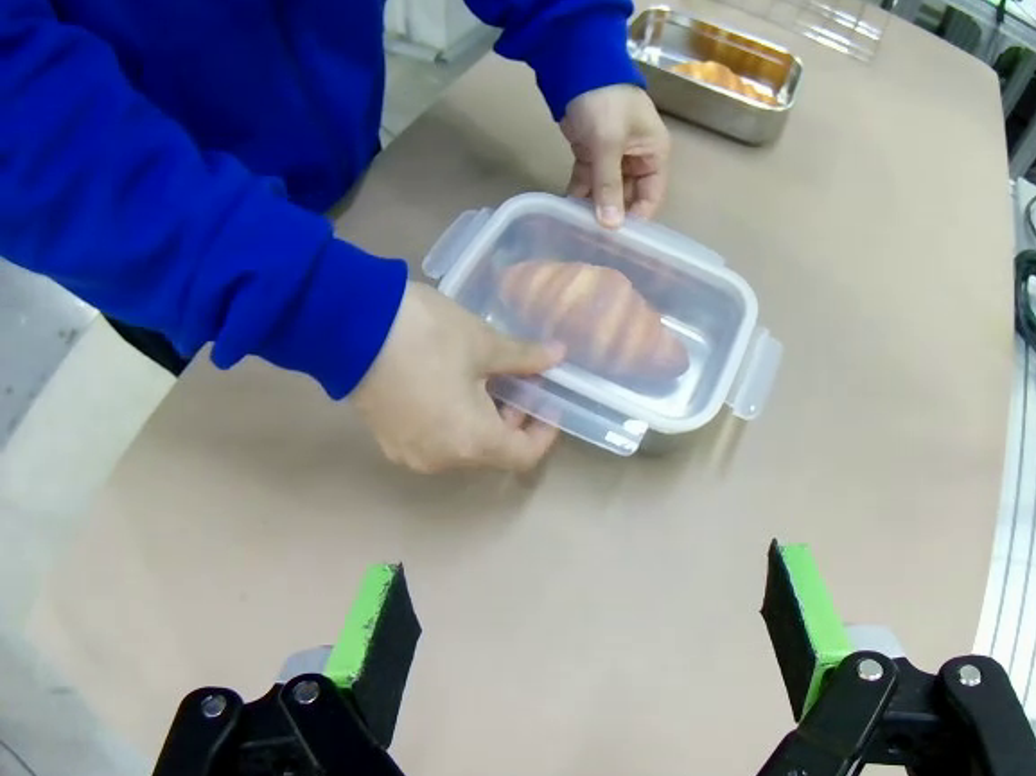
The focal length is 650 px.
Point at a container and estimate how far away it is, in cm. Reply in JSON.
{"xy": [623, 406], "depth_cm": 37.8}
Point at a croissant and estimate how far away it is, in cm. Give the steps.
Position in the image: (580, 306)
Edge pixels: (514, 266), (684, 370)
Size in the image = sqrt((684 - 514)**2 + (370 - 266)**2) = 199 px
Actual size ~ 13.8 cm
Distance from the camera = focal length * actual size / size in the image = 650 * 13.8 / 199 = 45.1 cm
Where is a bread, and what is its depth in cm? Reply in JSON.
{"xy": [708, 72], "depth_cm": 58.7}
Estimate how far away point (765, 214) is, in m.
0.550
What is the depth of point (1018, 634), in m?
0.513
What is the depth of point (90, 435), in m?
1.290
